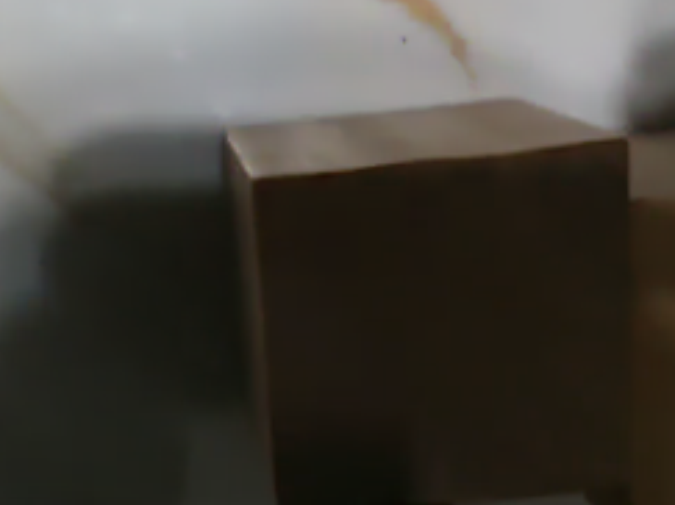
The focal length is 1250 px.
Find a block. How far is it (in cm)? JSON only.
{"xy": [434, 217], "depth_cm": 17.5}
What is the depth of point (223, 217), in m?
0.253
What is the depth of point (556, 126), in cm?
20.0
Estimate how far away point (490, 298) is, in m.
0.181
